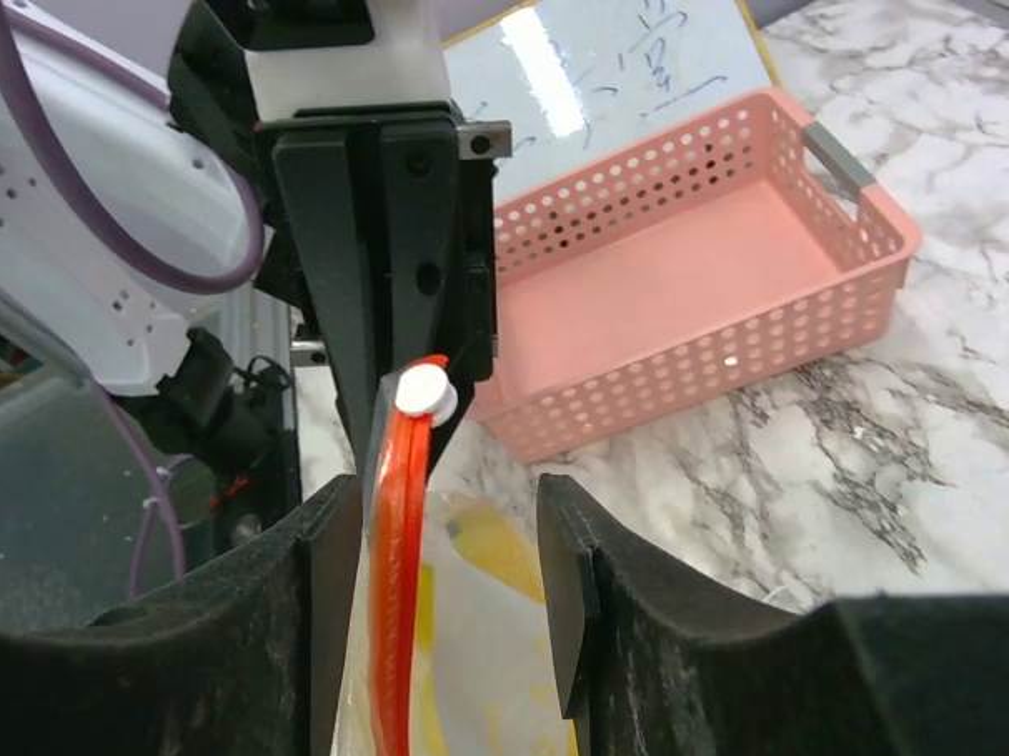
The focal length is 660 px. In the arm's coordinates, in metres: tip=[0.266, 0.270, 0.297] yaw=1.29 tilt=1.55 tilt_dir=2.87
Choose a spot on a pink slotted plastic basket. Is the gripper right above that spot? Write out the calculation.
Pink slotted plastic basket: pixel (688, 267)
Spot straight below the gripper: (652, 732)
Gap right in the image ≈ 0.091 m
Gap up in the image ≈ 0.337 m
Image right, in the arm's axes = (cos(yaw), sin(yaw)) = (cos(1.29), sin(1.29)) = (0.277, 0.961)
Image up, in the arm's axes = (-sin(yaw), cos(yaw)) = (-0.961, 0.277)
Move = gap right × image right + gap up × image up = 0.091 × (0.277, 0.961) + 0.337 × (-0.961, 0.277) = (-0.299, 0.181) m
Goal = tip + move = (0.266, 0.270) + (-0.299, 0.181) = (-0.033, 0.451) m
Length of the move = √((-0.299)² + 0.181²) = 0.350 m
Lined up (within 0.02 m)? 0.350 ≥ 0.02, so no
